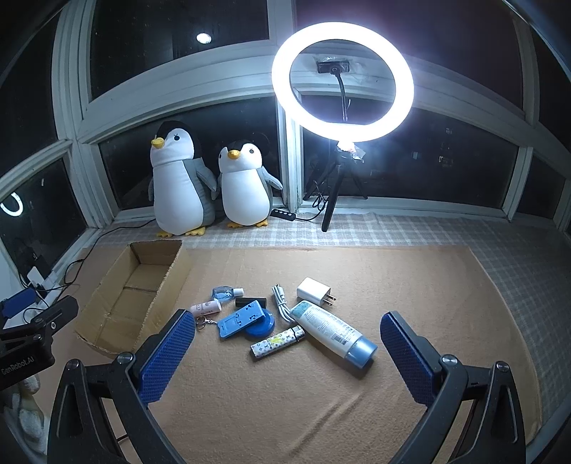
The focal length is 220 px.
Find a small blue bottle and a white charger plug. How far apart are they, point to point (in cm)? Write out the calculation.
Small blue bottle: at (225, 293), depth ≈ 37.5 cm
White charger plug: at (313, 291), depth ≈ 35.8 cm
Gap in the image plane ≈ 15.2 cm
Depth gap = 37.5 − 35.8 = 1.7 cm
Distance = √(gap in the image plane² + depth gap²) = √(15.2² + 1.7²) = 15.3 cm
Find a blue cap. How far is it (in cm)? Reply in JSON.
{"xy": [360, 352], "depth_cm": 26.2}
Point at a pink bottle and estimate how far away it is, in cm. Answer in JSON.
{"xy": [206, 307], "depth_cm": 34.4}
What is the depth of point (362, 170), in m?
0.576
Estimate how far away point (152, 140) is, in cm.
39.7
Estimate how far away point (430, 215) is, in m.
0.578
